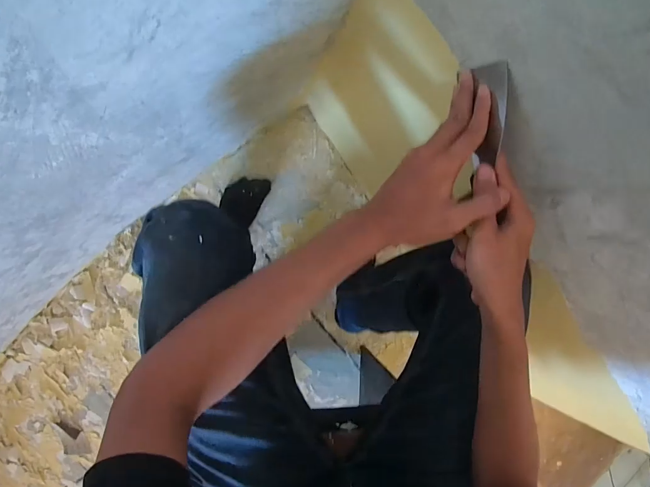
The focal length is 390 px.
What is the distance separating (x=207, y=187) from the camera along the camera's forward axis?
835 millimetres

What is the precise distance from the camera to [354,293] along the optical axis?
2.497 feet

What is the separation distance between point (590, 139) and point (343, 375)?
2.621ft

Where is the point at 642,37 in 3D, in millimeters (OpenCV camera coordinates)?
(185, -126, 147)

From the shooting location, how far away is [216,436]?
33.7 cm

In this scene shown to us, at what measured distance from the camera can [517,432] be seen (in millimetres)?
312

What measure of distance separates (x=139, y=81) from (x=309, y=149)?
603 mm

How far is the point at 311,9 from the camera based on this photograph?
0.369 meters

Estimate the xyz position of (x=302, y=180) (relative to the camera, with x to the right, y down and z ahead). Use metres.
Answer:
(-0.053, -0.145, 0.879)

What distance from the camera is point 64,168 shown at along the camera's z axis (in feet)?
1.060

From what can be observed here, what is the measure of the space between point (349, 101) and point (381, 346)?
23.10 inches

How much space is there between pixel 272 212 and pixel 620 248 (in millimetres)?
712

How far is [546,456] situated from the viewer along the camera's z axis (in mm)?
1020

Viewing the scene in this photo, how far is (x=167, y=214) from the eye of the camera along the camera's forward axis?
1.084 feet

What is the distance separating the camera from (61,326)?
0.759 meters

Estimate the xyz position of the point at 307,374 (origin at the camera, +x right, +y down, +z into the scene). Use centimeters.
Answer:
(-4.8, 31.3, 88.9)

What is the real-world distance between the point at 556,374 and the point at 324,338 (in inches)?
20.80

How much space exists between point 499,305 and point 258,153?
0.692 metres
